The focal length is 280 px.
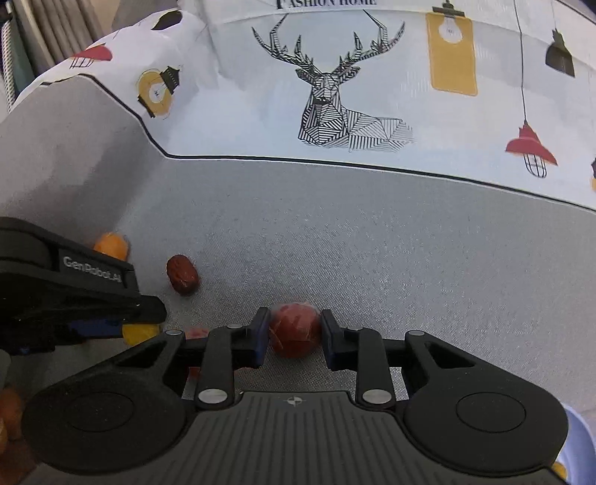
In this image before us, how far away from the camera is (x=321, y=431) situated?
0.154ft

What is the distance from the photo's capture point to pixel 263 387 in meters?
0.153

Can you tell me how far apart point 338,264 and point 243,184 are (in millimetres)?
121

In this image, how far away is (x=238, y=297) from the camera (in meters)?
0.189

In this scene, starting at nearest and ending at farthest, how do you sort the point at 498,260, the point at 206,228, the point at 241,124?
the point at 498,260 < the point at 206,228 < the point at 241,124

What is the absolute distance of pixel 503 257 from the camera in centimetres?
17.3

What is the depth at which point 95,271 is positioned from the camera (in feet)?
0.289

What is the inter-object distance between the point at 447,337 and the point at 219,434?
155 millimetres

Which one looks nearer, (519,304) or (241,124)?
(519,304)

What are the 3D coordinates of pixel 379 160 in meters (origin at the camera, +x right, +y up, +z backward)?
(0.079, 0.084, -0.247)

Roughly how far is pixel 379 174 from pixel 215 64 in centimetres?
28.2

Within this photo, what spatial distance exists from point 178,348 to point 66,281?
0.046 metres

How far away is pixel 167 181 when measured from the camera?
270mm

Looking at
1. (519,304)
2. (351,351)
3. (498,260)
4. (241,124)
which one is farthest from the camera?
(241,124)

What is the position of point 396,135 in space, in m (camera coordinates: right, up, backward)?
(0.105, 0.118, -0.259)

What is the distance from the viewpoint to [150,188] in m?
0.267

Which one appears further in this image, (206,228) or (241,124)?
(241,124)

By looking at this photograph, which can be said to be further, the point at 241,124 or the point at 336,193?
the point at 241,124

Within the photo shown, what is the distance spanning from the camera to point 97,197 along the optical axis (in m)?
0.209

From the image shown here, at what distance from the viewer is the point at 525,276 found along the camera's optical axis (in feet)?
0.523

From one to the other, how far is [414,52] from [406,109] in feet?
0.260

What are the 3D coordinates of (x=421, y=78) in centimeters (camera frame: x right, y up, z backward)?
(14.4, 19.6, -25.1)
